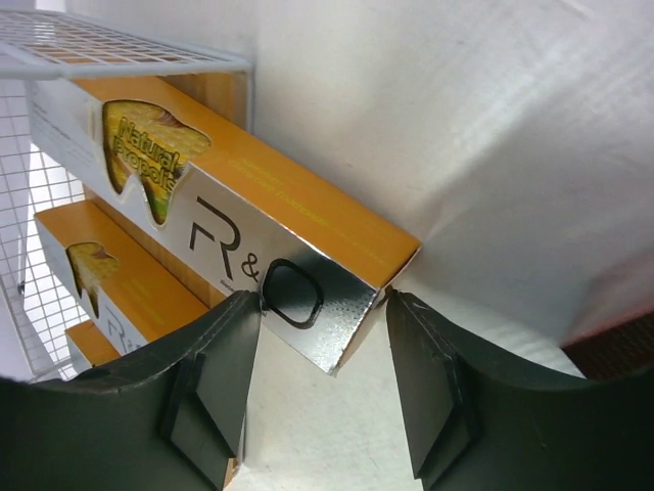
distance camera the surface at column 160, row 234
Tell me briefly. Around 17.5 centimetres.
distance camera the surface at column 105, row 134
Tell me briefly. Around 17.4 centimetres.
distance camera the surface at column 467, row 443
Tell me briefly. Around 6.9 centimetres.
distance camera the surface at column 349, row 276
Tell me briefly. Around 12.4 centimetres.
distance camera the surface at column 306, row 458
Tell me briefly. Around 25.4 centimetres.
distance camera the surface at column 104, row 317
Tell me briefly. Around 25.6 centimetres.
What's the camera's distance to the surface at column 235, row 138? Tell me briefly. Somewhere near 17.0 centimetres.
